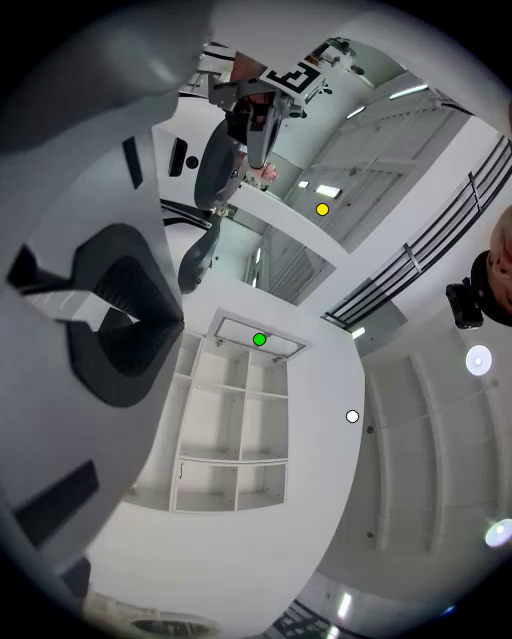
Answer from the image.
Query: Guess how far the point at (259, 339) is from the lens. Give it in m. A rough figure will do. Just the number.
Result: 0.9
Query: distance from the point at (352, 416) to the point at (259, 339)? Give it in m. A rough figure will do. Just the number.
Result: 1.6
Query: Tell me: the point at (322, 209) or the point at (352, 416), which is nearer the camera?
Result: point at (352, 416)
